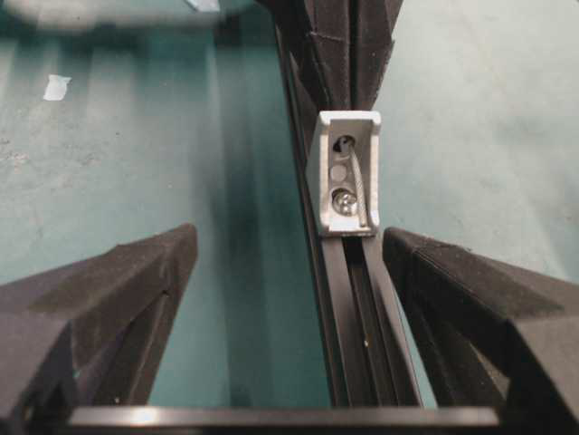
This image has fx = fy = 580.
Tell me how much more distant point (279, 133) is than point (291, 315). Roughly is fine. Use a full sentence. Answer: Measured from the camera, point (279, 133) sits behind point (291, 315) by 0.06 meters.
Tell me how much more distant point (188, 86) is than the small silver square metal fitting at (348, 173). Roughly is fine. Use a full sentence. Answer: Measured from the camera, point (188, 86) sits behind the small silver square metal fitting at (348, 173) by 0.08 meters.
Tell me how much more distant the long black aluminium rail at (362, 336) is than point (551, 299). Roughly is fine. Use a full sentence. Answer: Measured from the camera, the long black aluminium rail at (362, 336) sits behind point (551, 299) by 0.06 meters.
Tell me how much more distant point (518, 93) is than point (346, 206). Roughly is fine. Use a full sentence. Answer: Measured from the camera, point (518, 93) sits behind point (346, 206) by 0.12 meters.
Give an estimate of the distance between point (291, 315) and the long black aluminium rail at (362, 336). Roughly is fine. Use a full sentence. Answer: Going straight from point (291, 315) to the long black aluminium rail at (362, 336) covers 0.04 meters.
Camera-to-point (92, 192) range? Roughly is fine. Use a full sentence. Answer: In camera coordinates, point (92, 192) has a depth of 0.22 meters.
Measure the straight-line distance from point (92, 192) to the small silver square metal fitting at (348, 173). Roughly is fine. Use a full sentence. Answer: As the crow flies, point (92, 192) to the small silver square metal fitting at (348, 173) is 0.10 meters.
